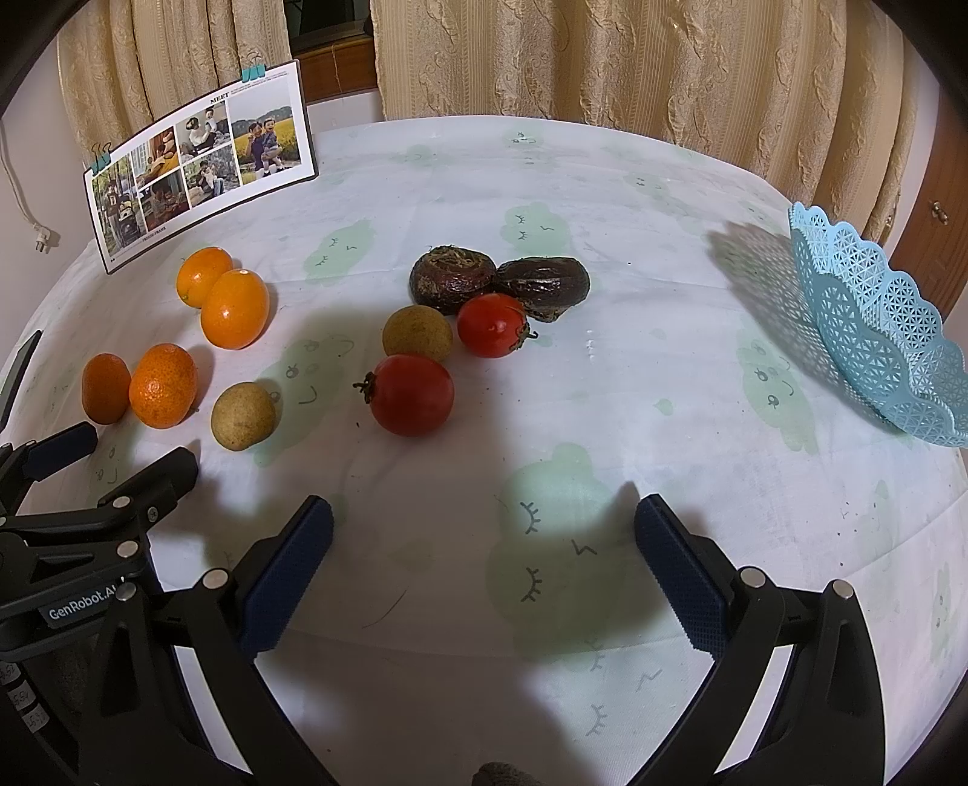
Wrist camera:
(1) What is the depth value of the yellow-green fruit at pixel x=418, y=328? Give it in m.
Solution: about 0.135 m
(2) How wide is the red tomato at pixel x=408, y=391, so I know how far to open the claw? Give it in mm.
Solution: about 29 mm
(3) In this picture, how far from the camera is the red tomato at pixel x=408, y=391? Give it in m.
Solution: about 0.117 m
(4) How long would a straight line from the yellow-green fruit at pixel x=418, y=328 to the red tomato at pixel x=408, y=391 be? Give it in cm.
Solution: about 3.0 cm
